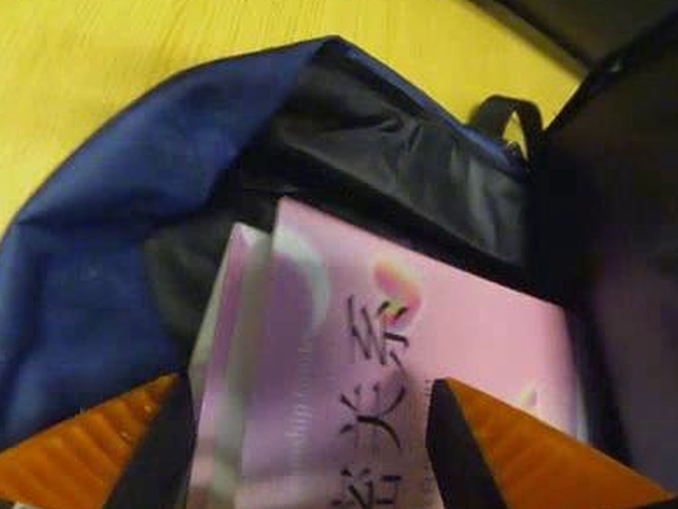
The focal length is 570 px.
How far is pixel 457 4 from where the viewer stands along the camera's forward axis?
13.63 inches

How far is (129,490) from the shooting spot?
0.303ft

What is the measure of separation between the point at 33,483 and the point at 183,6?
0.795 ft

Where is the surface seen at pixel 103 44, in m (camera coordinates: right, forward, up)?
(-0.107, 0.218, 0.104)

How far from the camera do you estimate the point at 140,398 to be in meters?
0.129

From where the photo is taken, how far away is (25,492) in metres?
0.082

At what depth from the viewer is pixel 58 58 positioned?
20.6cm

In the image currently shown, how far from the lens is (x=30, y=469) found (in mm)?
90

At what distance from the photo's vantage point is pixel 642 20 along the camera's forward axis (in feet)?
1.076

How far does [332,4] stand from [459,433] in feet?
0.876

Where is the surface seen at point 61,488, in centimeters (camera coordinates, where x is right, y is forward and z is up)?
(-5.0, 8.6, -5.1)

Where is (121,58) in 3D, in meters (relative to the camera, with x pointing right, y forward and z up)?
(-0.099, 0.222, 0.098)

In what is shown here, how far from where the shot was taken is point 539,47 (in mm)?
400

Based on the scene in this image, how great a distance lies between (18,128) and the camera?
19.7 cm
